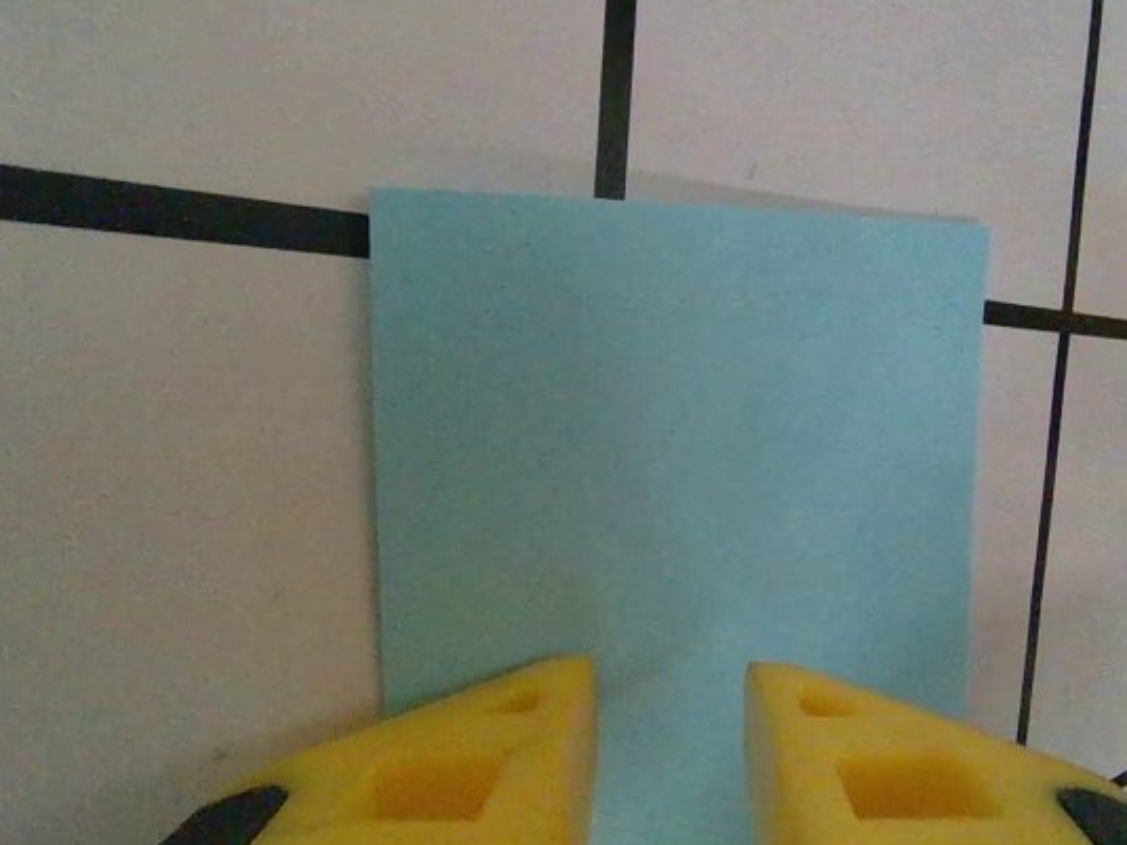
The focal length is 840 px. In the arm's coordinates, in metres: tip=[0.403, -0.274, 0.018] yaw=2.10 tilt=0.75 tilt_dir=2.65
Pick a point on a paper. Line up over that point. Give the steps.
Paper: pixel (675, 435)
Going straight down, the gripper lands at: (635, 681)
Offset right in the picture ≈ 0.006 m
Offset up in the picture ≈ 0.029 m
Picture right, in the arm's axes = (cos(yaw), sin(yaw)) = (cos(2.10), sin(2.10)) = (-0.505, 0.863)
Picture up, in the arm's axes = (-sin(yaw), cos(yaw)) = (-0.863, -0.505)
Move = offset right × picture right + offset up × picture up = 0.006 × (-0.505, 0.863) + 0.029 × (-0.863, -0.505) = (-0.028, -0.009) m
New position = tip + move = (0.403, -0.274) + (-0.028, -0.009) = (0.375, -0.283) m
Length of the move = √((-0.028)² + (-0.009)²) = 0.029 m
Lined up before the move (within 0.02 m)? 0.029 ≥ 0.02, so no
